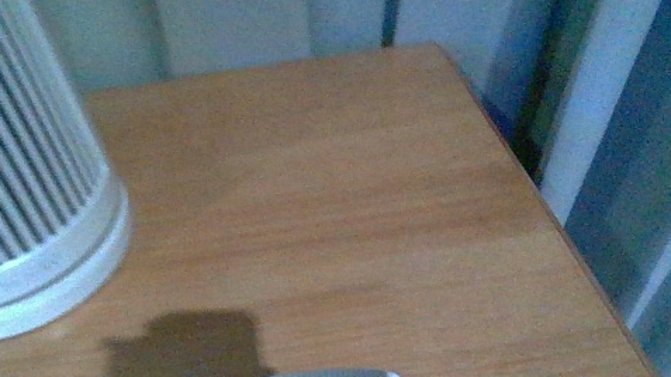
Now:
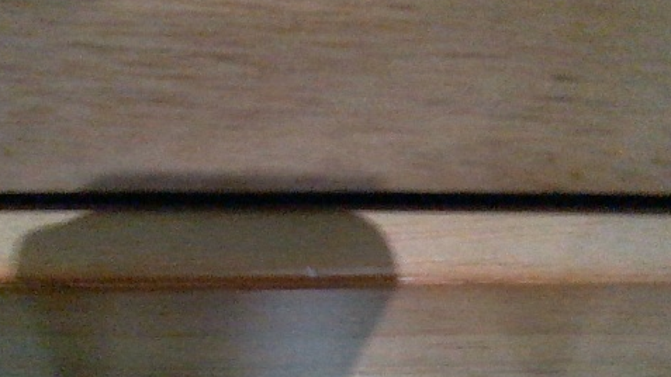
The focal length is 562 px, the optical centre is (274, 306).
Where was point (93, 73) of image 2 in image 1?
out of view
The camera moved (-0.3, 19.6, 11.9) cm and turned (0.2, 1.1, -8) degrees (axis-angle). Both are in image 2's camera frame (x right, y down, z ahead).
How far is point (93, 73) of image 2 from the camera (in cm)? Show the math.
Match in image 1: out of view, so can't triangulate
Depth by eye ≈ 5.6 cm
